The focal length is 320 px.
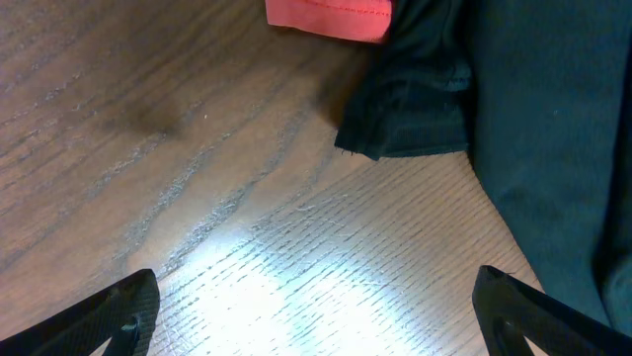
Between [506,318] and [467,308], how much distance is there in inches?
5.69

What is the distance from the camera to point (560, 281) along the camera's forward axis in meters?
0.206

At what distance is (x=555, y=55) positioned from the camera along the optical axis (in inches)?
5.75

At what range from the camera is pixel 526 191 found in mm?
182

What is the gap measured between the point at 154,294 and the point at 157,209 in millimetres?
68

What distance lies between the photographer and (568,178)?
7.10 inches

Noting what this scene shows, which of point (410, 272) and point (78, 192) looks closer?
point (78, 192)

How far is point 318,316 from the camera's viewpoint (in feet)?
0.601

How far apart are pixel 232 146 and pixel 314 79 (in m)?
0.052

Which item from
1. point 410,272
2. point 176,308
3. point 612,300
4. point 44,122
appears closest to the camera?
point 44,122

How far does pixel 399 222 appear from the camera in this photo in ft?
0.594

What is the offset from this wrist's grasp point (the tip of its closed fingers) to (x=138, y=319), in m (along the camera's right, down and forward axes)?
(-0.048, 0.005, -0.007)

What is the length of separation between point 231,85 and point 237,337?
0.135m

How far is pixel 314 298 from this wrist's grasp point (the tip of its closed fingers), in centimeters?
9.2

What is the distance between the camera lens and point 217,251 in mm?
165

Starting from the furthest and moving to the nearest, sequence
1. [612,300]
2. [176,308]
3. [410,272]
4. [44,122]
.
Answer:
[612,300], [410,272], [176,308], [44,122]

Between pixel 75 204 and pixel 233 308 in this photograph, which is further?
pixel 233 308

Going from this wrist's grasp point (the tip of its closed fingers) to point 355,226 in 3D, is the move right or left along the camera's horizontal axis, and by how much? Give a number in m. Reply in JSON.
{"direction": "right", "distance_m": 0.023}

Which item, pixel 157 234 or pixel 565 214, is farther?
pixel 565 214

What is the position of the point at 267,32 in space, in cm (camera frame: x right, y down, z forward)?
(-2.1, -6.7, 14.8)

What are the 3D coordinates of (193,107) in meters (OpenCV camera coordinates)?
(-0.056, -0.032, 0.149)

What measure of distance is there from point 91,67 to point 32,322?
127mm

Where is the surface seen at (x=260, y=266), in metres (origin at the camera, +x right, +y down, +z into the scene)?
(-0.028, 0.048, 0.171)

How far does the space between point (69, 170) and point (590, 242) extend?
293mm

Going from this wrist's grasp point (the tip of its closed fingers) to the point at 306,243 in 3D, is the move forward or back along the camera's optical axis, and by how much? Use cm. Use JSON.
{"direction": "forward", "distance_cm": 7.8}

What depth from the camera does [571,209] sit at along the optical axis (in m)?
0.189

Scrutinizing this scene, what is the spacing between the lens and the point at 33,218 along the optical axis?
14.6cm
